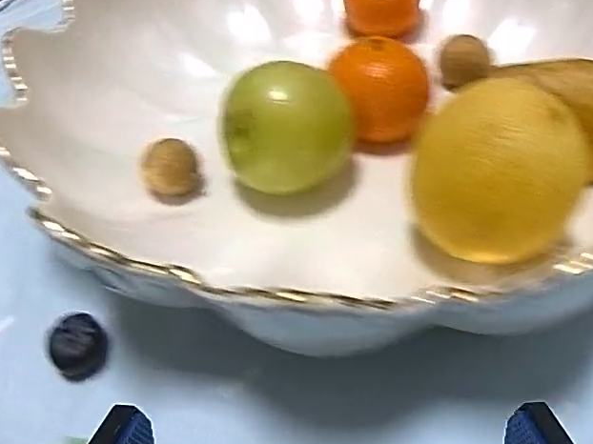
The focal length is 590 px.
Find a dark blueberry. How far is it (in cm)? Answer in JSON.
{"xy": [77, 344], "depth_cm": 17.4}
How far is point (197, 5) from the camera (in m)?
0.285
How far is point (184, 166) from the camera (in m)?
0.211
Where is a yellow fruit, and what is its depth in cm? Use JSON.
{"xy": [497, 185], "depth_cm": 15.5}
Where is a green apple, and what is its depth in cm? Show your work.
Position in the image: (287, 128)
Endpoints: (218, 129), (355, 129)
Apparent size = 355 − 218 = 137 px
Actual size ≈ 4.8 cm
Depth = focal length × actual size / apparent size = 590 × 4.8 / 137 = 20.7 cm
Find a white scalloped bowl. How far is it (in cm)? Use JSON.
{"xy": [120, 113], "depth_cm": 24.0}
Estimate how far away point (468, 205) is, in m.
0.162
